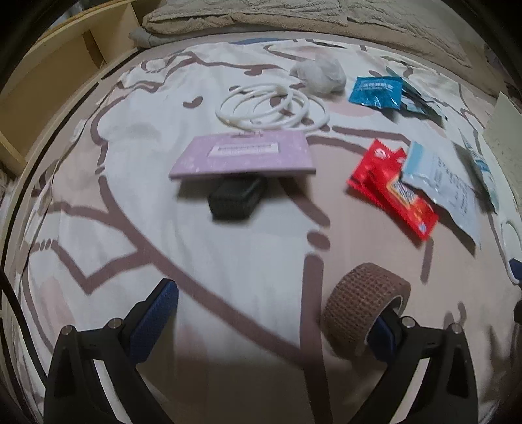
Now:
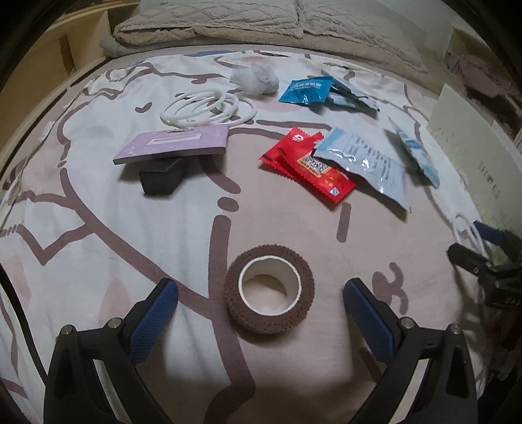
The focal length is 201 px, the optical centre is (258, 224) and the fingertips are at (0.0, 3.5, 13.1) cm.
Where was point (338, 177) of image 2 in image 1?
[425, 209]
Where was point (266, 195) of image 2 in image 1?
[358, 230]
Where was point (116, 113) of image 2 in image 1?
[160, 109]
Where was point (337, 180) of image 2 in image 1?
[424, 213]
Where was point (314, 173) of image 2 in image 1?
[403, 203]
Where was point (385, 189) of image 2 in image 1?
[463, 224]
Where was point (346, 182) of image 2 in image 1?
[431, 215]
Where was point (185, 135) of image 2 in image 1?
[256, 143]
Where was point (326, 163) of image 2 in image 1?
[413, 192]
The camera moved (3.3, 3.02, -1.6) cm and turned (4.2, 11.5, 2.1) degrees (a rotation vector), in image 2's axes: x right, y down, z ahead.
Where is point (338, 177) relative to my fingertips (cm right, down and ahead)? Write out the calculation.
Same point in image 1: (425, 209)
Lens distortion: noticeable, but triangulation still works here
Corrected for the turn = (425, 209) rotated by (-4.2, -11.5, -2.1) degrees = (365, 220)
Shift in y = 220 - 177 = 43 px
Pixels from centre = 220 - 224 = -4 px
Depth = (focal length * move down - pixels from centre * move ahead) / shift = (201 * 3.02 - (-4) * (-1.6)) / 43 = (607.02 - 6.4) / 43 = 600.62 / 43 = 14.0 cm
Right of the camera: about 6.0 cm
Down from the camera: about -3.5 cm
From the fingertips = (right, down, depth) - fingertips = (6.0, -3.5, 14.0) - (0.0, 3.5, 13.1) = (6.0, -7.0, 0.9) cm
Would closing now pinch that exact spot? no
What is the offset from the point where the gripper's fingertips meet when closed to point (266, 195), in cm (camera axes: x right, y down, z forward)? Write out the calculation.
Same point in image 1: (358, 230)
Lens distortion: too large to triangulate
Estimated depth: about 14.0 cm
Right of the camera = (x - centre x) * depth / focal length = (266 - 258) * 14.0 / 201 = 0.6 cm
Down from the camera = (y - centre y) * depth / focal length = (195 - 224) * 14.0 / 201 = -2.0 cm
From the fingertips = (right, down, depth) - fingertips = (0.6, -2.0, 14.0) - (0.0, 3.5, 13.1) = (0.6, -5.5, 0.9) cm
Would closing now pinch that exact spot? no
